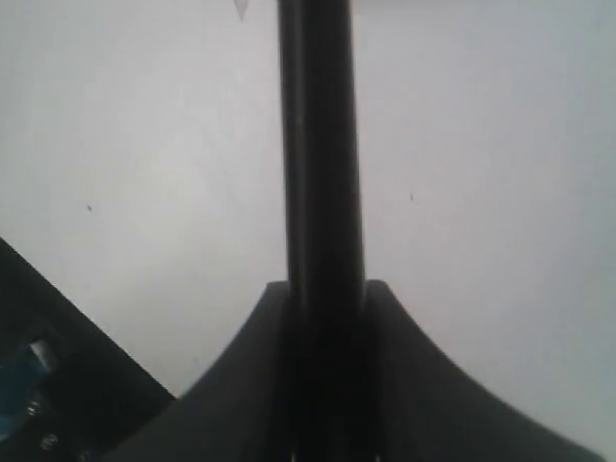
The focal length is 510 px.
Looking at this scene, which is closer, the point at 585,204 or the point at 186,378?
the point at 585,204

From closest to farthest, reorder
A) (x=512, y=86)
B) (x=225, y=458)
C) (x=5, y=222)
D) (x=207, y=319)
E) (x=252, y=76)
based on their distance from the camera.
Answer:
(x=225, y=458) → (x=512, y=86) → (x=252, y=76) → (x=207, y=319) → (x=5, y=222)

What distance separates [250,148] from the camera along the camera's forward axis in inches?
10.32

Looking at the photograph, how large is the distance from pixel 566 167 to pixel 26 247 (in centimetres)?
33.7

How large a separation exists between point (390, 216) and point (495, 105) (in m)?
0.066

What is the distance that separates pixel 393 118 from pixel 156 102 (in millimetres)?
135

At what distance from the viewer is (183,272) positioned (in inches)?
11.88

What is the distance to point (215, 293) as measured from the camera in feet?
0.968

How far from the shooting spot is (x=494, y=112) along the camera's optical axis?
207mm

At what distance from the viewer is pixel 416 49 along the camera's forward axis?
0.213 meters

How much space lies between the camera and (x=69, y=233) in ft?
1.107

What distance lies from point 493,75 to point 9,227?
12.95 inches

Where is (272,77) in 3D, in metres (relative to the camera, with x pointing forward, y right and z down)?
(0.247, -0.017, -0.075)

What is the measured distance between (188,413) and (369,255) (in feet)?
0.578

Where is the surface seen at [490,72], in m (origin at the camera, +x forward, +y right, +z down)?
(0.203, 0.073, -0.064)

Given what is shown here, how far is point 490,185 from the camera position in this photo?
0.706ft

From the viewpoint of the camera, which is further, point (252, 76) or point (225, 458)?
point (252, 76)

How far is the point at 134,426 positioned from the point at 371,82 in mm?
277

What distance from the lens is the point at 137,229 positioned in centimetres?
31.0

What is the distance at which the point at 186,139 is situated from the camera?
0.914 ft

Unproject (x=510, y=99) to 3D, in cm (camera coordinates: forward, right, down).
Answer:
(20.3, 8.1, -5.3)

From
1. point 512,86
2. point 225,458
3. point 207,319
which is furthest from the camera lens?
point 207,319
